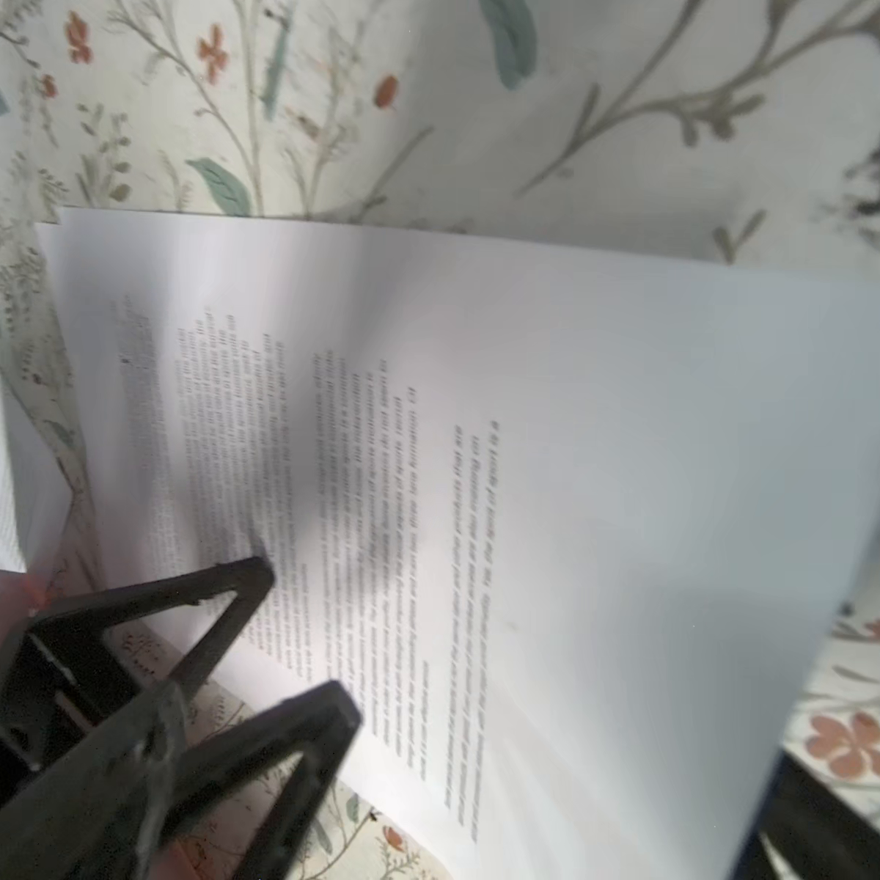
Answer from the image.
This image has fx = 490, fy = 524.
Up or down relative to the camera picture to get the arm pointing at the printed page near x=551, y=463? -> up
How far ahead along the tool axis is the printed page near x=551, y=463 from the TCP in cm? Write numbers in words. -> five centimetres
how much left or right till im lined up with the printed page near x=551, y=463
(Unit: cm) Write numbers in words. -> right by three centimetres
